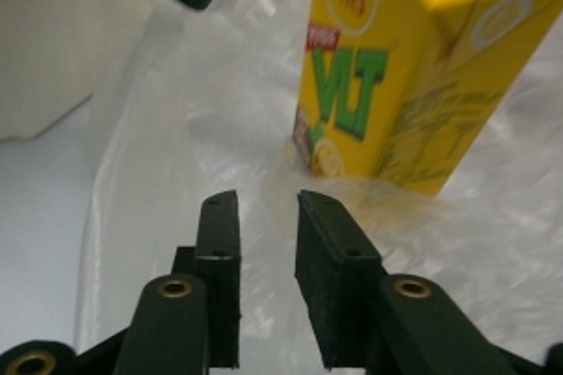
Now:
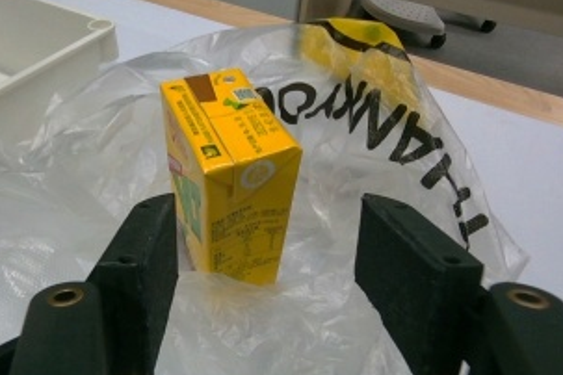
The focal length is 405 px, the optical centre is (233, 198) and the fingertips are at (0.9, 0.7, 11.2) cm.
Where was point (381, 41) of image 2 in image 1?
out of view
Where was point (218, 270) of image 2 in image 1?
[379, 177]
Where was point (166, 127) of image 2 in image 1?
out of view
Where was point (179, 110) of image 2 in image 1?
out of view
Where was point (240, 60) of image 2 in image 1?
out of view
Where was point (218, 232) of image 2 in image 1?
[403, 120]
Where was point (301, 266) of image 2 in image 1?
[465, 188]
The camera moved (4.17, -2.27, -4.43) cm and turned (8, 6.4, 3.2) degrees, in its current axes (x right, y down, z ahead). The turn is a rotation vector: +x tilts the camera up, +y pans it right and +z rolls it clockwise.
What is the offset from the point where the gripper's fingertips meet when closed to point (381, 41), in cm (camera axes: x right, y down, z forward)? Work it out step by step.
Same point in image 1: out of view, so can't triangulate
Depth: about 21.8 cm
Right of the camera = (x - centre x) * depth / focal length = (381 - 233) * 21.8 / 405 = 8.0 cm
Down from the camera = (y - centre y) * depth / focal length = (41 - 198) * 21.8 / 405 = -8.5 cm
From the fingertips = (right, down, depth) - fingertips = (8.0, -8.5, 21.8) - (0.9, 0.7, 11.2) = (7.1, -9.2, 10.6) cm
Between the fingers? no
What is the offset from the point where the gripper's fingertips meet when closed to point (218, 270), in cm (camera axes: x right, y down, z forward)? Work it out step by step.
Same point in image 1: (379, 177)
Lens distortion: small
Corrected for the turn = (379, 177) rotated by (-8, -6.4, -3.2) degrees = (330, 227)
Parallax in x = 330 - 218 = 112 px
Pixels from centre = 330 - 233 = 97 px
Depth = (focal length * move right - pixels from centre * move ahead) / parallax = (405 * 4.17 - 97 * (-4.43)) / 112 = (1688.85 - (-429.71)) / 112 = 2118.56 / 112 = 18.9 cm
Right of the camera = (x - centre x) * depth / focal length = (218 - 233) * 18.9 / 405 = -0.7 cm
Down from the camera = (y - centre y) * depth / focal length = (270 - 198) * 18.9 / 405 = 3.4 cm
From the fingertips = (right, down, depth) - fingertips = (-0.7, 3.4, 18.9) - (0.9, 0.7, 11.2) = (-1.6, 2.7, 7.7) cm
Between the fingers? no
